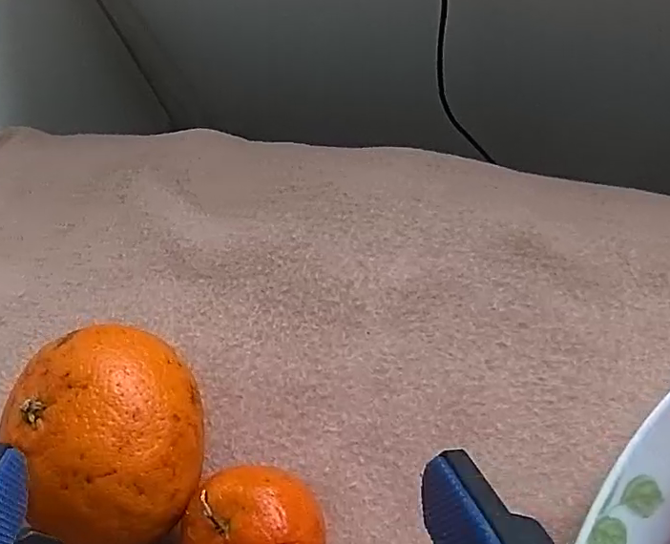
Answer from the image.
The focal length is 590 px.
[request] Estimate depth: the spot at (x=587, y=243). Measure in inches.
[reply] Around 7.7 inches
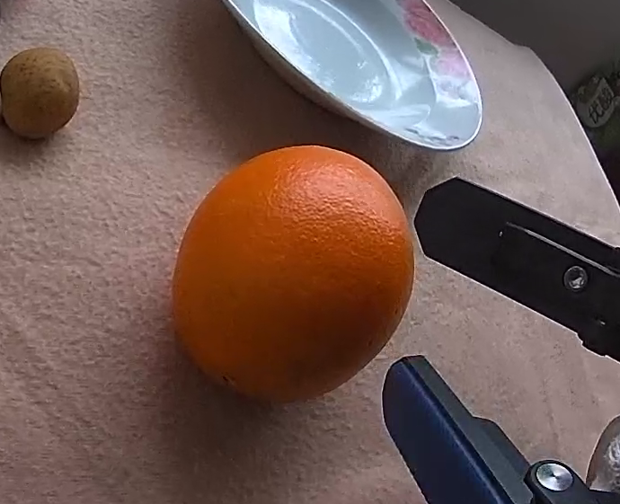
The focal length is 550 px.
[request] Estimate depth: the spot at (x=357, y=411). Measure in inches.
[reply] Around 7.2 inches
